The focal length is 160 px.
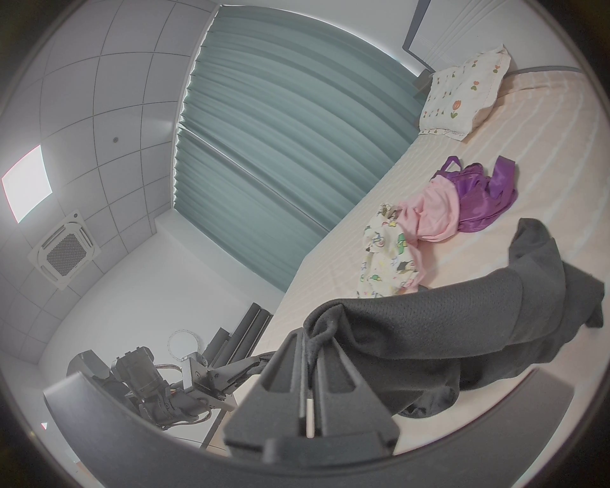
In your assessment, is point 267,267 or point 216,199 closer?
point 216,199

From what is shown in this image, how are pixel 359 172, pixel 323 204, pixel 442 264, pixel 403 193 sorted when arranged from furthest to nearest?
1. pixel 323 204
2. pixel 359 172
3. pixel 403 193
4. pixel 442 264

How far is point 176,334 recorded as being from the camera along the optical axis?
192.3cm

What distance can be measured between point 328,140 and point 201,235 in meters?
2.622

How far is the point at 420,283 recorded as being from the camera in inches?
11.83

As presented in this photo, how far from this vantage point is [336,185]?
1.564 m

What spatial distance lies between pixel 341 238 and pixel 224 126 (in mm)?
1787

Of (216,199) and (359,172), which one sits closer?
(359,172)

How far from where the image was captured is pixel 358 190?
4.992 ft

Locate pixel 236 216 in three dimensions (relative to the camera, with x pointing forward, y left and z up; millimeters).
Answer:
(2263, 986, 399)

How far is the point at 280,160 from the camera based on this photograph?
1.590 metres

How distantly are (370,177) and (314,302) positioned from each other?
125.5cm

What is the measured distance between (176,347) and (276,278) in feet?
6.539

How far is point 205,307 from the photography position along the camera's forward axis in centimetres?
237.8

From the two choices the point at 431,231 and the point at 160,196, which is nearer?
the point at 431,231

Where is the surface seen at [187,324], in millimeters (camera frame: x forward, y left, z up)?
(2096, 1834, -1251)

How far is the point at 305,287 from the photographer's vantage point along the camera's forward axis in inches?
41.04

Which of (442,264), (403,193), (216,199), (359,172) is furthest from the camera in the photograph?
(216,199)

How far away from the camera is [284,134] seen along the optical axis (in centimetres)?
141.6

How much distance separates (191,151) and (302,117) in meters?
1.659

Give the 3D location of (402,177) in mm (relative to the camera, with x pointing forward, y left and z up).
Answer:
(729, -500, 343)

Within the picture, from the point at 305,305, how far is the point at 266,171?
1490 mm

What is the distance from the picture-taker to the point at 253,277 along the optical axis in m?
2.807
